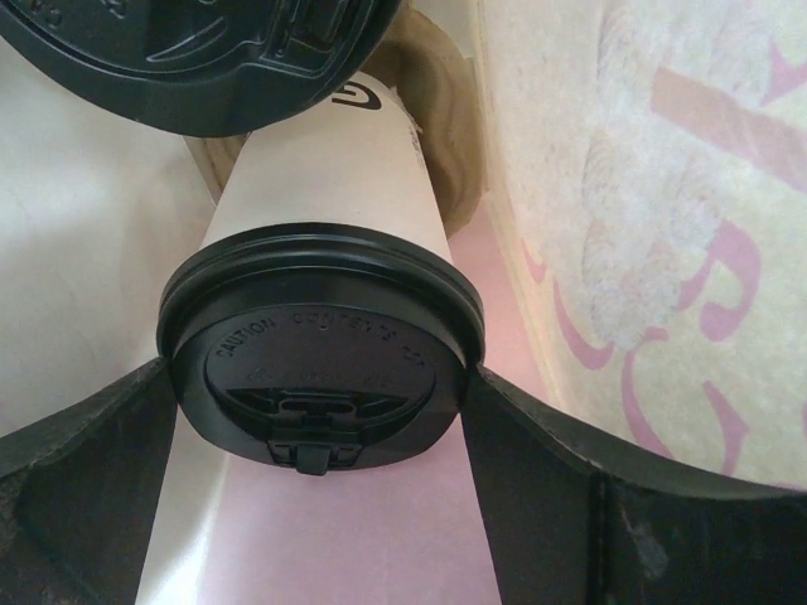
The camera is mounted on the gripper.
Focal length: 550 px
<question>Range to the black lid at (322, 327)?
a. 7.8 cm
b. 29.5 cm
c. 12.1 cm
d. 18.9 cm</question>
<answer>c</answer>
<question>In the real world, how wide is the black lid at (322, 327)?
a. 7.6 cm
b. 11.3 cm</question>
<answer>a</answer>
